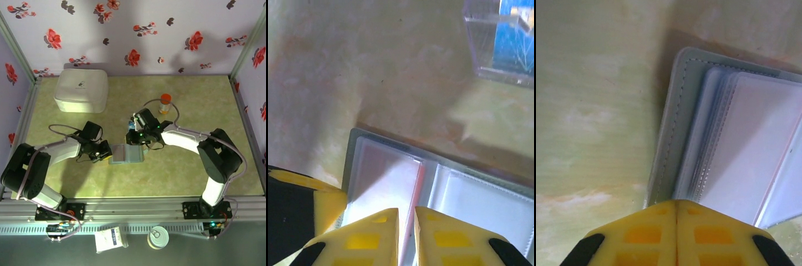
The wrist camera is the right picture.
shift to point the jaws at the holder seen at column 762, row 131:
right 3.8 cm / up 2.0 cm
forward gap from the fingertips along the gripper's pointing direction to the holder seen at column 762, row 131:
2.1 cm
